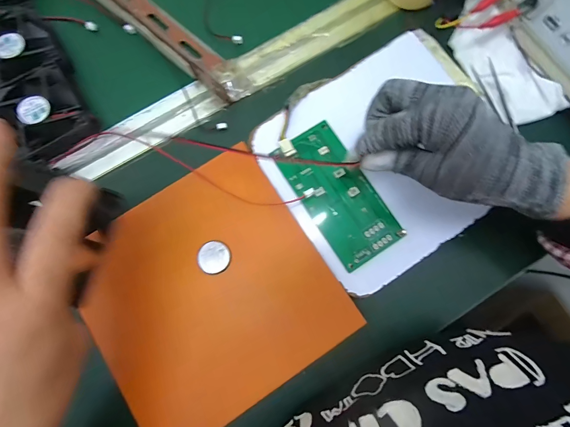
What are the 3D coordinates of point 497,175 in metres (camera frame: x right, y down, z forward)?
(0.138, -0.024, 0.199)

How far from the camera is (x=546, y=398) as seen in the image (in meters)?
0.17

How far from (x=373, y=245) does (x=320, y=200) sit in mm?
64

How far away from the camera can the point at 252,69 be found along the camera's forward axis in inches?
12.98

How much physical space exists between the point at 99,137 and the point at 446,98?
31.3 centimetres

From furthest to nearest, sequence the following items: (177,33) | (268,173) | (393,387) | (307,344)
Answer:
(177,33), (268,173), (307,344), (393,387)

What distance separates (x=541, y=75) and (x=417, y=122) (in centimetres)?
21.9

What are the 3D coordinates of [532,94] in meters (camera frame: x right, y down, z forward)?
(0.252, -0.122, 0.312)

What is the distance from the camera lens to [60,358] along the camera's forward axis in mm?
158

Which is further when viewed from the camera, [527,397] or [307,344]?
[307,344]

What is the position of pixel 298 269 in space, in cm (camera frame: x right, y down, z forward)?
(1.2, 5.1, 27.9)

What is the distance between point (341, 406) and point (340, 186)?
0.18 m

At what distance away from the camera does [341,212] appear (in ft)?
0.94

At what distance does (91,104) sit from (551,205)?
0.45 metres

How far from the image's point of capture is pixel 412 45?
313 millimetres

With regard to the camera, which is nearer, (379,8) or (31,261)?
(31,261)

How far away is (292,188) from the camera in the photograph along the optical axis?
0.29m

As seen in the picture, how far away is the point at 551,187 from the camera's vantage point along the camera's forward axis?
0.20m

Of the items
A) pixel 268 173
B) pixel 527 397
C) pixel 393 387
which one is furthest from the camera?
pixel 268 173

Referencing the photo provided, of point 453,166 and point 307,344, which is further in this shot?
point 307,344

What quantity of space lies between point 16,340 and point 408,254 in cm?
27.6

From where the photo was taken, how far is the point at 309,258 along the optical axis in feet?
0.92

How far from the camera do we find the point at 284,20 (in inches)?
21.52
